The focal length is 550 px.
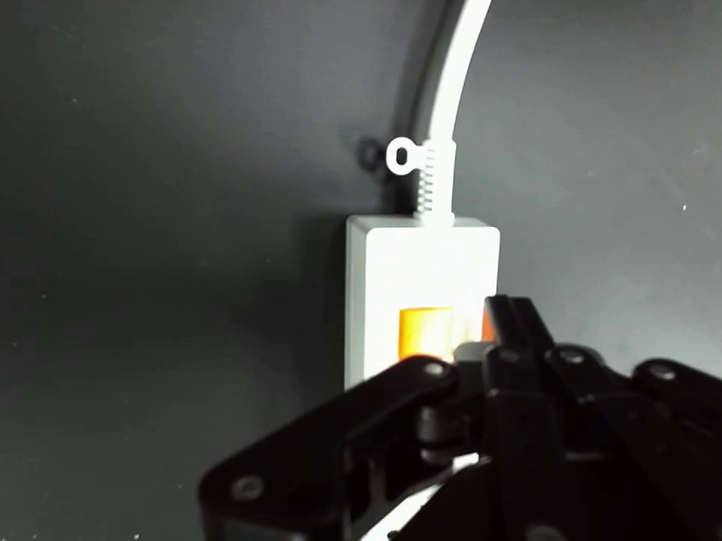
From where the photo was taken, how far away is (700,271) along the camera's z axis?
26.2 centimetres

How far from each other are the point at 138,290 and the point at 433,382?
137mm

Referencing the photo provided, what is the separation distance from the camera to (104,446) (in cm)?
22.2

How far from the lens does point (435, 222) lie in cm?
20.0

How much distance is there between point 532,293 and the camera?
0.245 m

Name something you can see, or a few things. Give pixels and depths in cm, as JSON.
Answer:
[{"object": "adapter", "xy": [426, 273], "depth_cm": 19.1}]

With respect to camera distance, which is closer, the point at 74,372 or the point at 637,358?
the point at 74,372

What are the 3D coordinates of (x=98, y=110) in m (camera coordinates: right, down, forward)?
(-0.088, -0.054, 0.195)

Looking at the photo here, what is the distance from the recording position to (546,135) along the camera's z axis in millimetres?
229

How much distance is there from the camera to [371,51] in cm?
20.7

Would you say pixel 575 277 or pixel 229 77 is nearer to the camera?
pixel 229 77

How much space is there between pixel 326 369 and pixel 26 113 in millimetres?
139

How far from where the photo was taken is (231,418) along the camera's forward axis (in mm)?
230

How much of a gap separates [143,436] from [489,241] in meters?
0.154

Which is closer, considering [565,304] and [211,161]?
[211,161]

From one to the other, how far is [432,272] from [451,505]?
0.114m

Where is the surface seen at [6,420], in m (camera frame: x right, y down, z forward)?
(-0.128, 0.055, 0.213)

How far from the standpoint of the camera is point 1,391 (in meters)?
0.210
